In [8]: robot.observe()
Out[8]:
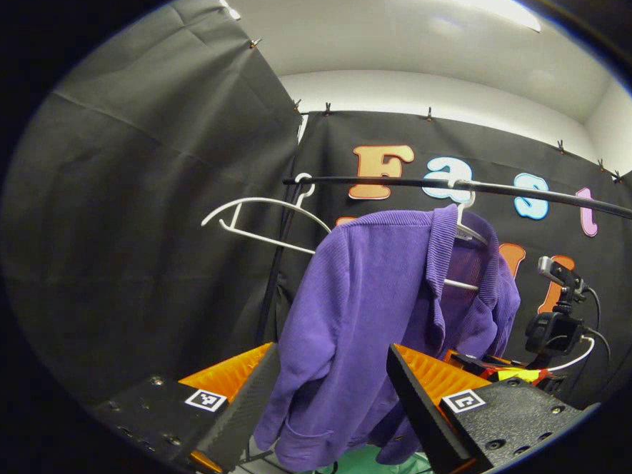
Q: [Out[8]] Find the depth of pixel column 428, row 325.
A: ~9.6 inches
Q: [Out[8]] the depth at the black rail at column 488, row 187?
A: ~10.7 inches
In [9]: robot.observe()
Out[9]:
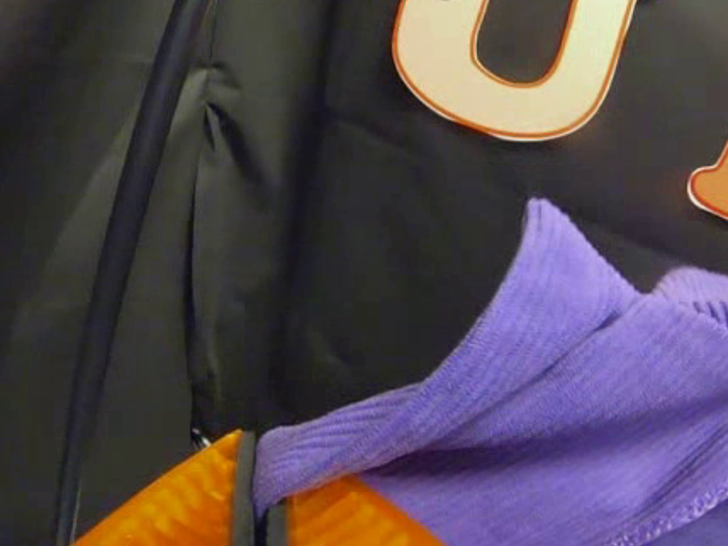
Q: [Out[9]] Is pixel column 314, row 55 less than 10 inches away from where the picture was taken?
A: no
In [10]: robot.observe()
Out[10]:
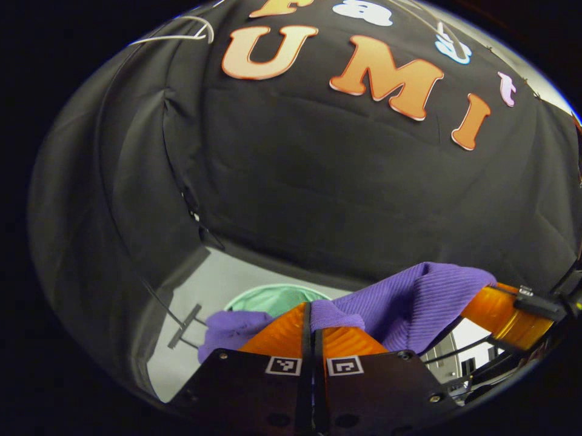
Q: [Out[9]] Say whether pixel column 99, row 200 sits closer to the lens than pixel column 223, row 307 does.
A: yes
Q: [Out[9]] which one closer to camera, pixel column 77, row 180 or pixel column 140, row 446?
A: pixel column 77, row 180
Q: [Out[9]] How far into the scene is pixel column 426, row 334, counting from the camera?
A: ~29.2 inches
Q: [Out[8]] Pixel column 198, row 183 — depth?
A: ~23.8 inches
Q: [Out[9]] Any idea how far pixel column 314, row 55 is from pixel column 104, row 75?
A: ~12.7 inches
